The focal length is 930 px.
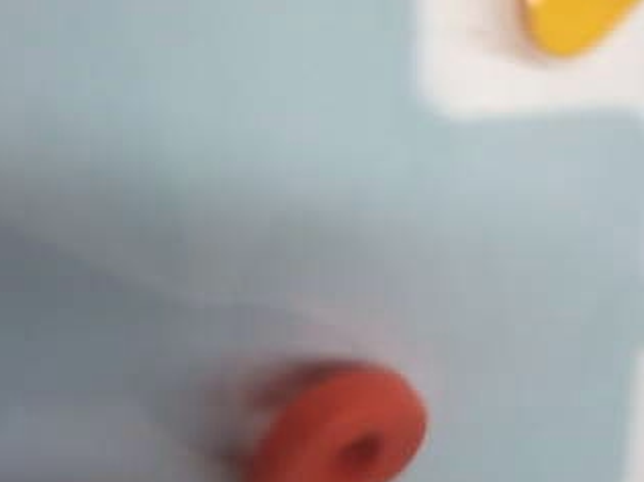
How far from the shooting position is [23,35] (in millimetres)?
104

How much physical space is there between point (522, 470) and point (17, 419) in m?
0.070

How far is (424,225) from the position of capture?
118 mm

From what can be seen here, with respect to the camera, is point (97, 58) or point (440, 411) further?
point (440, 411)

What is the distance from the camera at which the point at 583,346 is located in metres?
0.128

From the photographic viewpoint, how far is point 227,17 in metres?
0.105

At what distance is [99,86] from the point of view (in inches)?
4.23

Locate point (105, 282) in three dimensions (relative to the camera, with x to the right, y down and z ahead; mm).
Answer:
(-26, 5, 118)

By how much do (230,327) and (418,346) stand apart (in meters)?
0.025

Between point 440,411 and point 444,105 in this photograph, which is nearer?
point 444,105

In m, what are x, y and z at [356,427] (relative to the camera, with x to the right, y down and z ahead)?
(0.005, 0.025, 0.127)

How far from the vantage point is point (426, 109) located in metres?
0.111

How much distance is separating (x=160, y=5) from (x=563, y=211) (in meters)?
0.055

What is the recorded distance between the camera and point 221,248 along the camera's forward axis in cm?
11.8

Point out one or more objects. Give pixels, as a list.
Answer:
- orange ring (336, 442)

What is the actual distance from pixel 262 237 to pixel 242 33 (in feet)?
0.084

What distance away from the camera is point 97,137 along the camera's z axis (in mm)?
110
